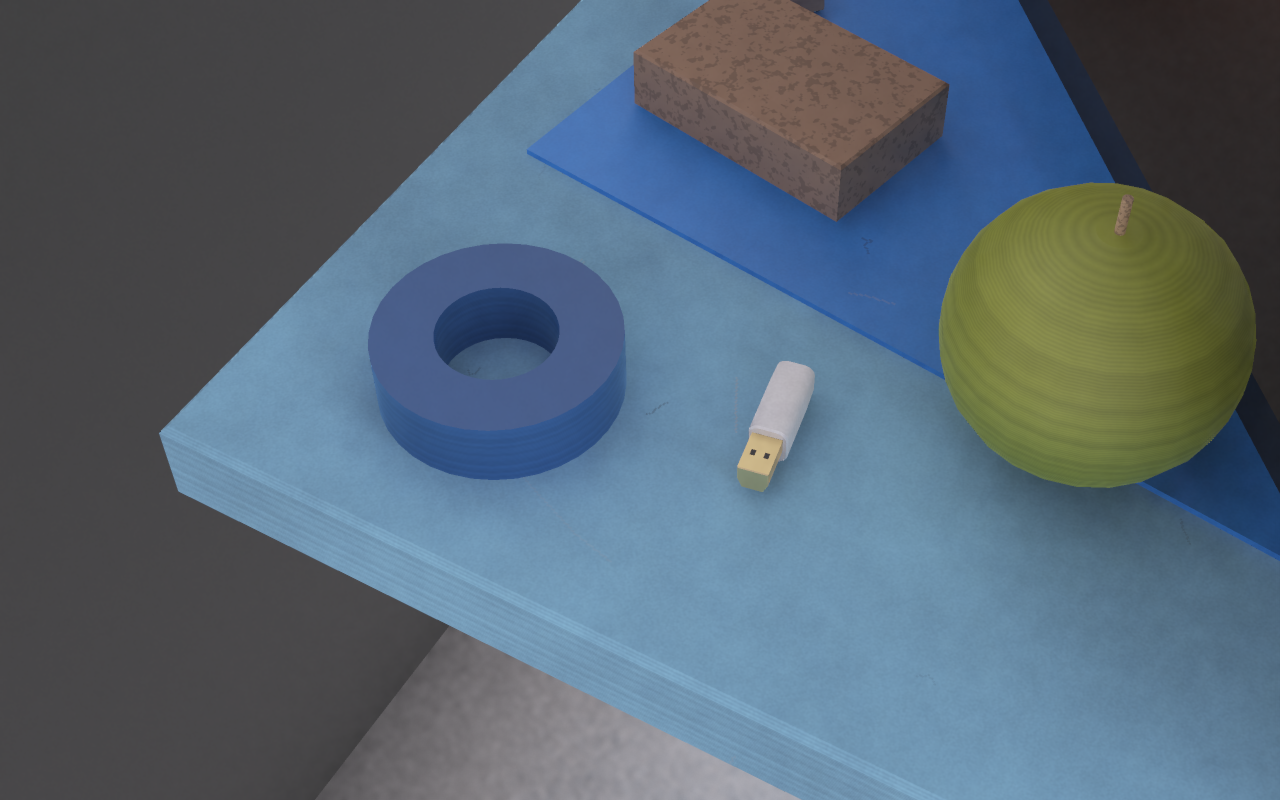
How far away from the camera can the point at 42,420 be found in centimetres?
96.2

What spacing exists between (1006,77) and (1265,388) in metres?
0.147

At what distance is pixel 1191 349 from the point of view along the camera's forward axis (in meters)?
0.403

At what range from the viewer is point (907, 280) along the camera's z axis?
497 millimetres

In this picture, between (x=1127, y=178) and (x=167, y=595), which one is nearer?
(x=1127, y=178)

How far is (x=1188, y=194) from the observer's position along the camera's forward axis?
0.495 metres

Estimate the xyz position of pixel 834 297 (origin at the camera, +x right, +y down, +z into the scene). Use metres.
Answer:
(0.052, -0.028, 0.493)

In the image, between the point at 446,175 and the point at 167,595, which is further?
the point at 167,595

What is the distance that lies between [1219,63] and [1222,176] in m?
0.050

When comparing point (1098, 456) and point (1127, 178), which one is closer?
point (1098, 456)

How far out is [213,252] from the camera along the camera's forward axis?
3.414 ft

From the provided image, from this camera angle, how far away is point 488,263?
479 millimetres

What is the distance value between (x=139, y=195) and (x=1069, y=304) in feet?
2.197

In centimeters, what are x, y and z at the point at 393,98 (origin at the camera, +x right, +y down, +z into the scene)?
(-15.5, -19.0, 114.9)

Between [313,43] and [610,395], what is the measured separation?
0.651 metres

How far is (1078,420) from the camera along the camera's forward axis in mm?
408

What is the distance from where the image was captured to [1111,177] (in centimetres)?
52.2
